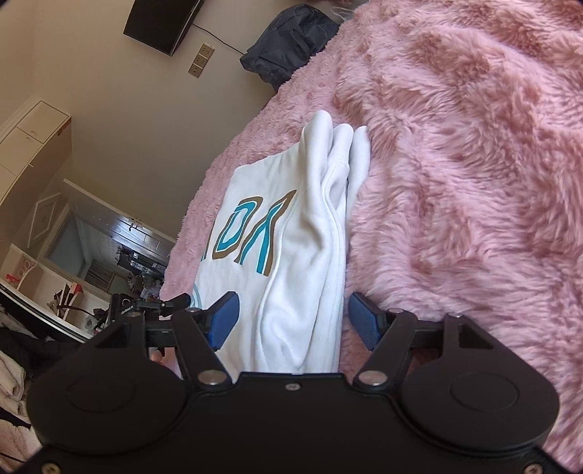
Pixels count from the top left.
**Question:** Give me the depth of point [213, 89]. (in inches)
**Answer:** around 63.7 inches

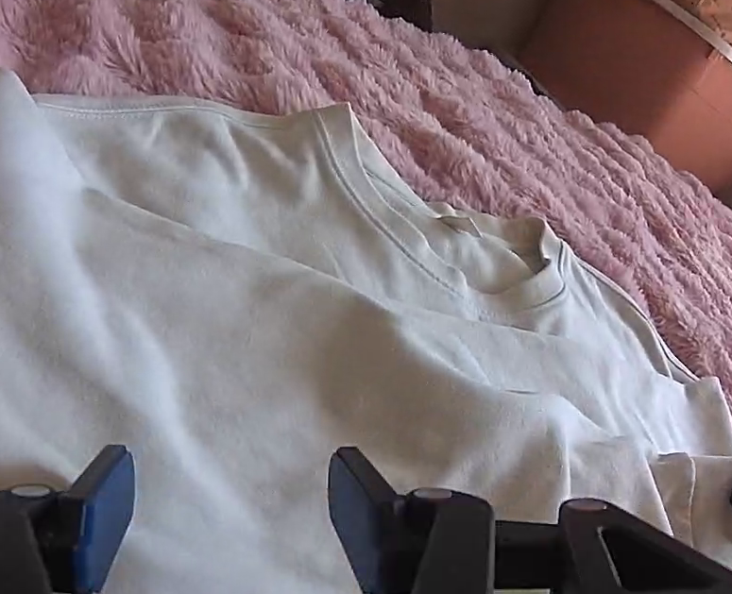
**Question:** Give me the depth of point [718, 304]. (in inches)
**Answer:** around 26.1 inches

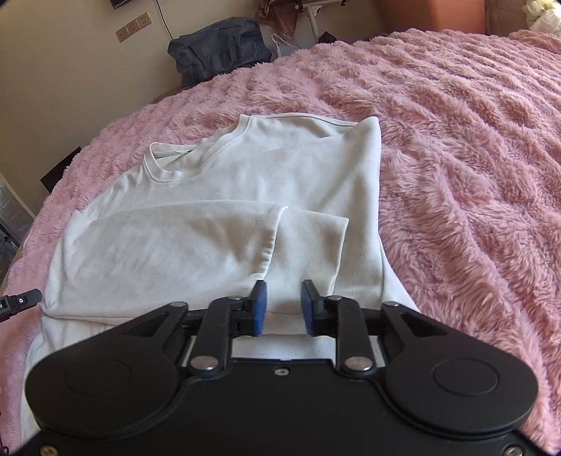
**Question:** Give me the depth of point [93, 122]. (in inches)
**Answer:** around 58.3 inches

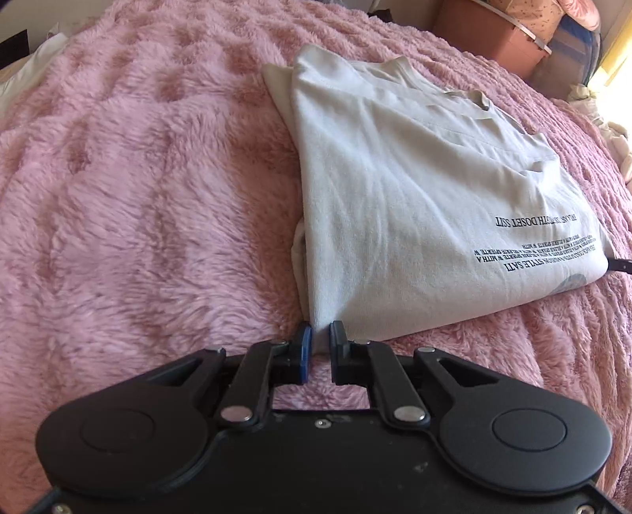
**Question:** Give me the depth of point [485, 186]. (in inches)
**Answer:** around 8.8 inches

